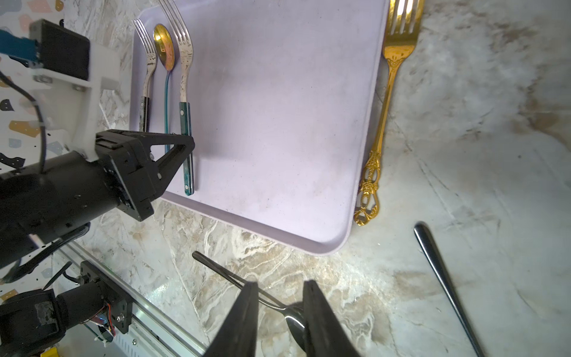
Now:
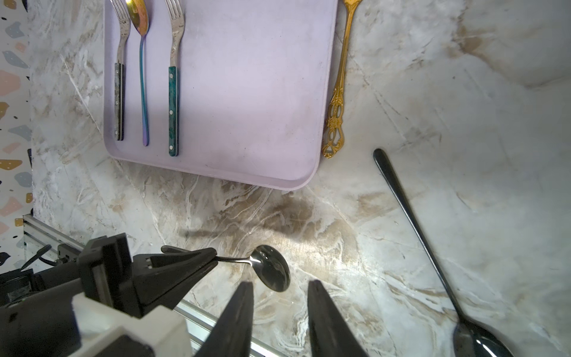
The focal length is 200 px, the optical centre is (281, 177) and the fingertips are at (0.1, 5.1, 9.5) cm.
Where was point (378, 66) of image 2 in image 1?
[423, 132]
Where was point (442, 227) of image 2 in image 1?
[497, 326]
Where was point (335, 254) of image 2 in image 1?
[363, 330]
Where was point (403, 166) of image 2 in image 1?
[450, 248]
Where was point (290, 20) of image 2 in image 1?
[323, 71]
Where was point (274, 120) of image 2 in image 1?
[301, 175]
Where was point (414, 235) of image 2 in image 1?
[461, 328]
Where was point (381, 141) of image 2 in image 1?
[423, 215]
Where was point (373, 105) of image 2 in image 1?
[416, 174]
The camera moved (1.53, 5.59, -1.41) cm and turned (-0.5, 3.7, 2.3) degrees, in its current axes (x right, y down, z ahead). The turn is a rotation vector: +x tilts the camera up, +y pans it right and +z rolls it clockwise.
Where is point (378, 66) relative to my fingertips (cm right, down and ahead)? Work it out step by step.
Same point in image 1: (423, 132)
Lens distortion: small, but non-square pixels can throw off triangulation
Depth by eye ~ 18.8 cm
Right of the camera ~ 9.1 cm
Down from the camera ~ -9.7 cm
Offset = (right, down, depth) - fingertips = (9.1, -9.7, 18.8) - (0.1, 5.1, 9.5) = (9.0, -14.8, 9.3) cm
Between the fingers? no
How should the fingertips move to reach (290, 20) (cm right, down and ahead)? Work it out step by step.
Same point in image 1: (323, 71)
Lens distortion: small, but non-square pixels can throw off triangulation
Depth by eye ~ 21.7 cm
Right of the camera ~ 1.0 cm
Down from the camera ~ -15.9 cm
Offset = (right, down, depth) - fingertips = (1.0, -15.9, 21.7) - (0.1, 5.1, 9.5) = (0.9, -21.0, 12.2) cm
Between the fingers? no
